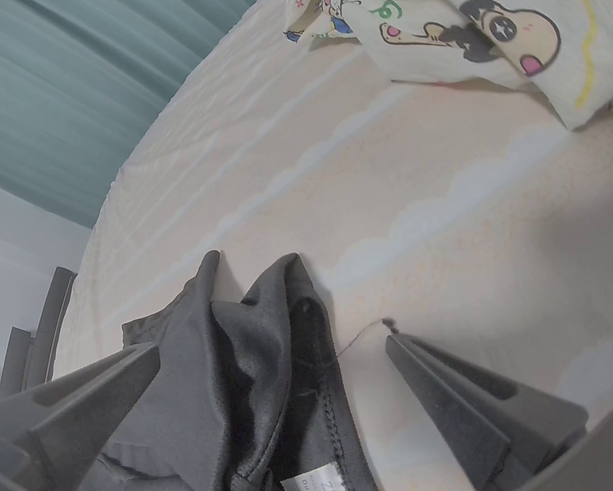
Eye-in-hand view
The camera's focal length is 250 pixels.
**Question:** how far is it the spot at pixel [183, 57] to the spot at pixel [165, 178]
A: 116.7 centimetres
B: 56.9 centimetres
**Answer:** A

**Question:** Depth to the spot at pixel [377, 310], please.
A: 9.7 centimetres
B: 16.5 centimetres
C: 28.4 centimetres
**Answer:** A

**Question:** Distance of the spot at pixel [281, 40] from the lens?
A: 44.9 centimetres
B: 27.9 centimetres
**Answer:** B

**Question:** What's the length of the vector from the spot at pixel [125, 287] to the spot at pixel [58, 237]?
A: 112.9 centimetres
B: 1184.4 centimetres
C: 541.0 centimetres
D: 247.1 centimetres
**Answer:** D

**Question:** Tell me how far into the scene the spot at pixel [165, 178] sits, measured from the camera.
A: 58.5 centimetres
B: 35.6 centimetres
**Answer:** B

